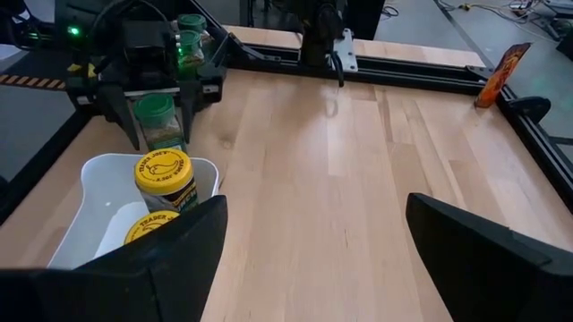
Q: Estimate, in the real 3D scene, the distance from the point at (x=251, y=103) to the point at (x=245, y=278). Measure in millimeters. No need to be exact. Digits only.
A: 302
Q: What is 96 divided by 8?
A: It's 12.
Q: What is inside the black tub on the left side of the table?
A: The tub on the left is white, not black, and it holds jars with yellow lids.
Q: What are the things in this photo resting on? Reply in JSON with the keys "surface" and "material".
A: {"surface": "tabletop", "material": "wood"}
Q: checking depth order, the red-orange packet at (x=501, y=72) or the point at (x=245, y=278) nearer the camera?
A: point at (x=245, y=278)
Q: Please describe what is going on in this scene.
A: A wooden table with a dark frame around it is seen from between two black gripper fingers. On the left, another robot gripper is by a green-lidded jar, next to a white tub holding jars with yellow lids. A red-orange packet stands near the far right edge, and most of the table is clear.
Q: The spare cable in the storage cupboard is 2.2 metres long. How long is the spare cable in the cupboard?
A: The spare cable is 2.2 metres long.
